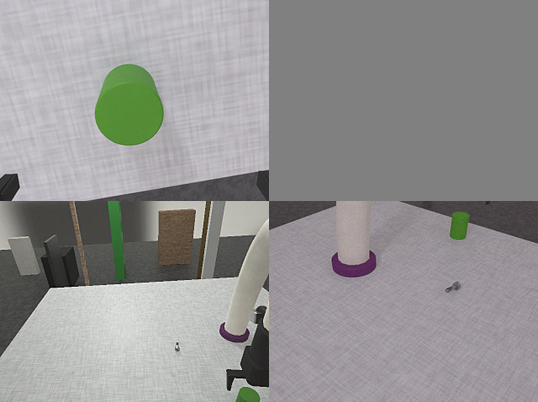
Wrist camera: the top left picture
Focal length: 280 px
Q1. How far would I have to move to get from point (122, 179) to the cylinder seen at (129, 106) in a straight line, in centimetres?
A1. 10.1

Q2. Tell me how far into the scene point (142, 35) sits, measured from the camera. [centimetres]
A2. 19.9

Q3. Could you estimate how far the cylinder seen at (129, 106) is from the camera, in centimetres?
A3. 15.7

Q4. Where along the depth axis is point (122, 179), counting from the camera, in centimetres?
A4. 23.5

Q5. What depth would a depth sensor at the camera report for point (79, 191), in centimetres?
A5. 23.8

